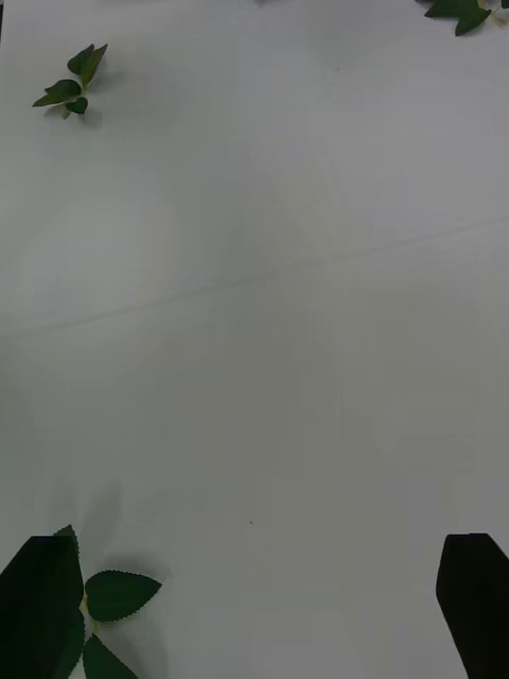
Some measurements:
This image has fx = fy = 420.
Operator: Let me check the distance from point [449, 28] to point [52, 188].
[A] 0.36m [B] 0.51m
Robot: [B] 0.51m
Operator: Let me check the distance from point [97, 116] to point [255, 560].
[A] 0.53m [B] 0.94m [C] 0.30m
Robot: [A] 0.53m
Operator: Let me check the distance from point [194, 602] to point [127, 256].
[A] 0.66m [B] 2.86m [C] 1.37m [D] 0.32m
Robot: [D] 0.32m
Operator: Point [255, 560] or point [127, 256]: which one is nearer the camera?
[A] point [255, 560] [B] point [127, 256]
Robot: [A] point [255, 560]
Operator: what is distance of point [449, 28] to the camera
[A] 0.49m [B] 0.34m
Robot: [A] 0.49m
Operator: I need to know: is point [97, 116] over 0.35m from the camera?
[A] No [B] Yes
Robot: [B] Yes
